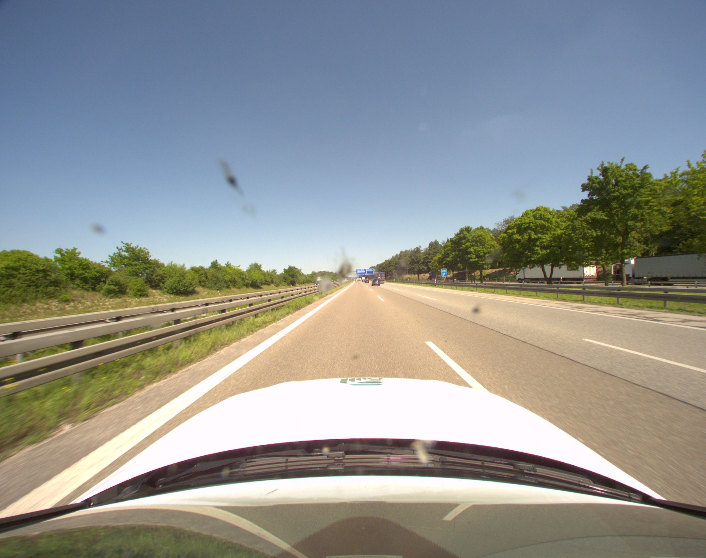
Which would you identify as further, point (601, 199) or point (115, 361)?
point (601, 199)

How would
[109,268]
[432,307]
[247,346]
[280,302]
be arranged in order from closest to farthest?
[247,346], [280,302], [432,307], [109,268]

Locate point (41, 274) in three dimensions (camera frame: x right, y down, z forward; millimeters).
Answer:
(-31684, -307, 26435)

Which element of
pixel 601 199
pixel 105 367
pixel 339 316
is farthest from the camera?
pixel 601 199

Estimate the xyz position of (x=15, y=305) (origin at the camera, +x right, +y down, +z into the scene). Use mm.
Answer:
(-30467, 2498, 23519)

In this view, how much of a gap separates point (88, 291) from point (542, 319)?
144ft

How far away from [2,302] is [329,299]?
2905cm

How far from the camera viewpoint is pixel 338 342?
6360mm

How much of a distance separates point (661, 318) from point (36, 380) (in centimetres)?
1514

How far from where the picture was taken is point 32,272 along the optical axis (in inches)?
1021

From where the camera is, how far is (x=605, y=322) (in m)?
8.24

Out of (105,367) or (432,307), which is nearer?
(105,367)

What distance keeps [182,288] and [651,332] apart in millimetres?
52536

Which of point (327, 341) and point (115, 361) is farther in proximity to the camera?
point (327, 341)

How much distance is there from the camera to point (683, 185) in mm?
17844

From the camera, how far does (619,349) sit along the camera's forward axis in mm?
5204

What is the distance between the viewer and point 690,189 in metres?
16.8

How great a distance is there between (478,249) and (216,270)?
56.1 metres

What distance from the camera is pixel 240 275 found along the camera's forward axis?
230 feet

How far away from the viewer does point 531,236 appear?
33.1 metres

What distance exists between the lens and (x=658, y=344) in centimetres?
564

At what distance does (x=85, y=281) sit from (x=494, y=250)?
196 feet

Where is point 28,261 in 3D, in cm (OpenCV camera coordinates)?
(-3224, -149, 2584)
